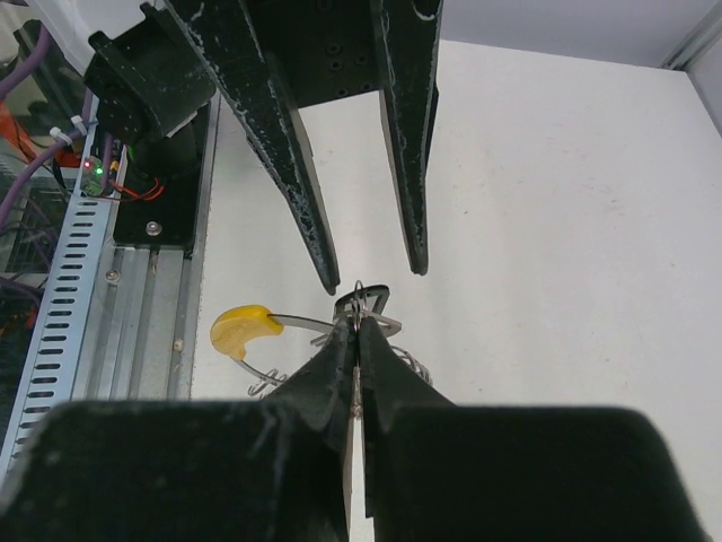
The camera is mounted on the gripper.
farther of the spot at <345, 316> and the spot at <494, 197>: the spot at <494, 197>
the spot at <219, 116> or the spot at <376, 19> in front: the spot at <376, 19>
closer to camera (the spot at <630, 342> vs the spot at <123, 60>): the spot at <123, 60>
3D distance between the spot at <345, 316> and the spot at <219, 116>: 41.5 cm
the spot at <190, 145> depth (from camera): 41.6 cm
